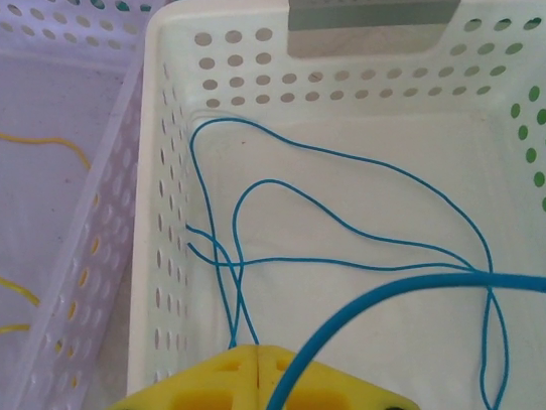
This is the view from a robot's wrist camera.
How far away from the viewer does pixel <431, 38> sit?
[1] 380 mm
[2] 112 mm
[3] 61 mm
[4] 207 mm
4

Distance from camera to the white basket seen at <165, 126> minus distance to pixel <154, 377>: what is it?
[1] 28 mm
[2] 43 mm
2

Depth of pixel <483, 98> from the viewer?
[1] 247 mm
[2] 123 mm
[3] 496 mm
1

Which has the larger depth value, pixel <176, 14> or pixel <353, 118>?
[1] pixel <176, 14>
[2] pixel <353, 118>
2

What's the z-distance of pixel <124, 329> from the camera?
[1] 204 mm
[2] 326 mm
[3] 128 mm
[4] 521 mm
1

